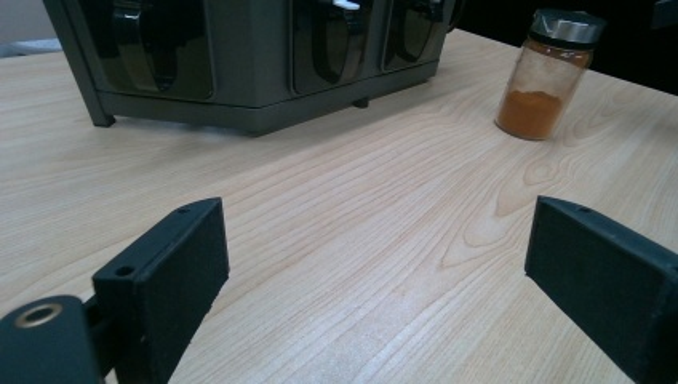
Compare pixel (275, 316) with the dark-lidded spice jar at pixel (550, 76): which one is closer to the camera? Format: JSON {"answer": "pixel (275, 316)"}
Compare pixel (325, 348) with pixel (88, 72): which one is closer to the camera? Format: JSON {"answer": "pixel (325, 348)"}
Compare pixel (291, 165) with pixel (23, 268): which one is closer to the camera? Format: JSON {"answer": "pixel (23, 268)"}
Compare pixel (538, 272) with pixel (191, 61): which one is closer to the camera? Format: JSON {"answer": "pixel (538, 272)"}
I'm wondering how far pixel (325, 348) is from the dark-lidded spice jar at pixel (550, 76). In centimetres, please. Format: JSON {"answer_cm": 26.1}
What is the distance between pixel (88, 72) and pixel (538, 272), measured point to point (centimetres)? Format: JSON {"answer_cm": 27.1}
